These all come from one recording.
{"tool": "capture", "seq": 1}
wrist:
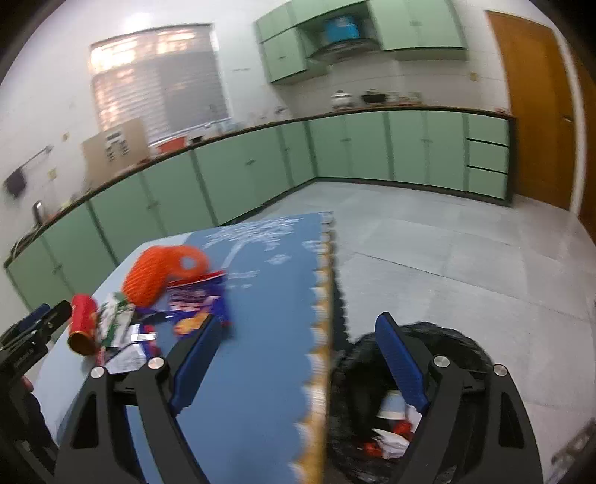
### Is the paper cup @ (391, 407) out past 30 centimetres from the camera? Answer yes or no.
yes

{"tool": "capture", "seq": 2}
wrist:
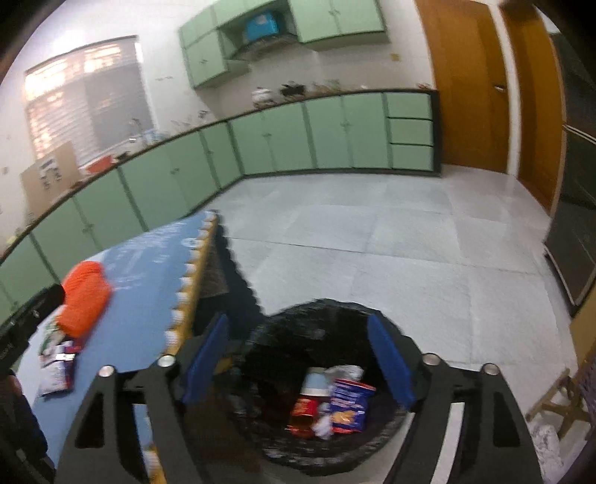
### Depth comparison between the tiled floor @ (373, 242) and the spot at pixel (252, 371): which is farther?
the tiled floor @ (373, 242)

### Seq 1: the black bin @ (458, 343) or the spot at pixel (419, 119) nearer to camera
the black bin @ (458, 343)

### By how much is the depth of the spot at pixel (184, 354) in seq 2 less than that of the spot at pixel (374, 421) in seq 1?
30.2 centimetres

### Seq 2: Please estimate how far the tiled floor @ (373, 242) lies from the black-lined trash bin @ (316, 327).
roughly 77.6 centimetres

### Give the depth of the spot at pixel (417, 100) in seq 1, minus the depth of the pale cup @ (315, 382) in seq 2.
100.1 centimetres

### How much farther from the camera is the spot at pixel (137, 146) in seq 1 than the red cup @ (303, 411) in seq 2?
89.2 centimetres

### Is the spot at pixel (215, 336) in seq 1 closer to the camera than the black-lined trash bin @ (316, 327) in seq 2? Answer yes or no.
yes

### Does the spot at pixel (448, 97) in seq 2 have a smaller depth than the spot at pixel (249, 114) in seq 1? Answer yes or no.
yes

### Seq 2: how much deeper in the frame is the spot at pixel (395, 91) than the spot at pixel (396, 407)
roughly 109.2 centimetres

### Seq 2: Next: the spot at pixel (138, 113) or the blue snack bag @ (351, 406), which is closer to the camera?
the blue snack bag @ (351, 406)

